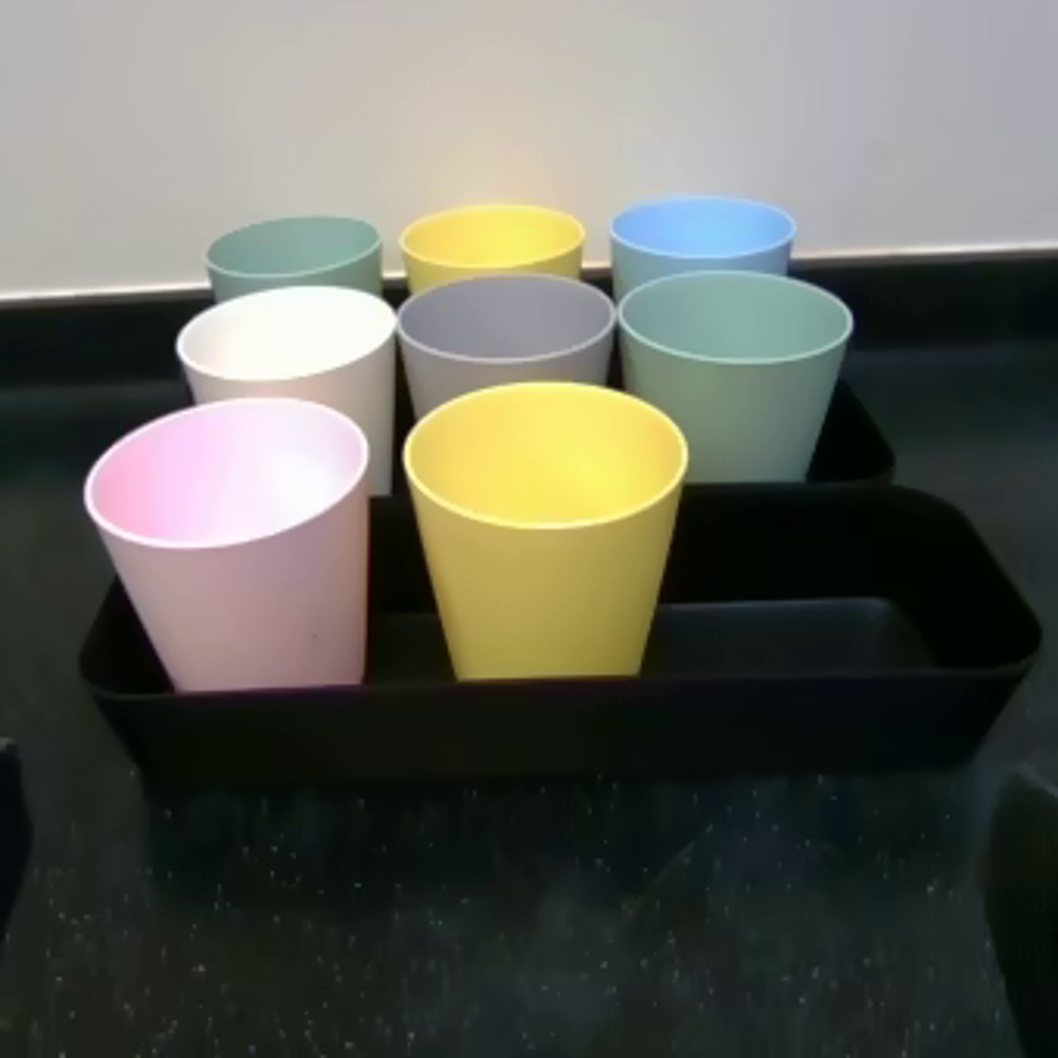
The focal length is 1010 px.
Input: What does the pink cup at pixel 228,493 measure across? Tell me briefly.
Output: I'd say 6.6 cm.
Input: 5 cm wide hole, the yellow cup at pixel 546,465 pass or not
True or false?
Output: false
